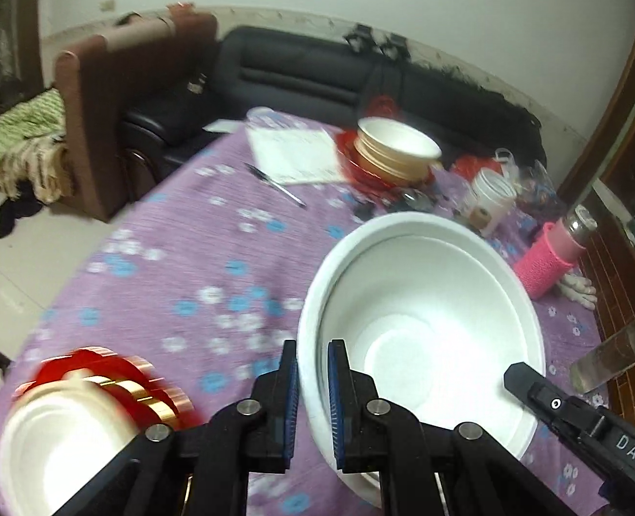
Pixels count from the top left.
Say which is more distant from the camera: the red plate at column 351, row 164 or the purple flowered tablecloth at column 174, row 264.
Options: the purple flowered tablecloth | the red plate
the red plate

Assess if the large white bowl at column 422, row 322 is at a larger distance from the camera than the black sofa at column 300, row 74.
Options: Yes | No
No

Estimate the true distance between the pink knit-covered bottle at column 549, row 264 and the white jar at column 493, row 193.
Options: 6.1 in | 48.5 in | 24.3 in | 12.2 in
6.1 in

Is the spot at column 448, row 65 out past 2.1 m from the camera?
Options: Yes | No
No

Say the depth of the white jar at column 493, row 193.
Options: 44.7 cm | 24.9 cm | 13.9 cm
44.7 cm

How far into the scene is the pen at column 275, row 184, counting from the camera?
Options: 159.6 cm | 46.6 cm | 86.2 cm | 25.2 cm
46.6 cm

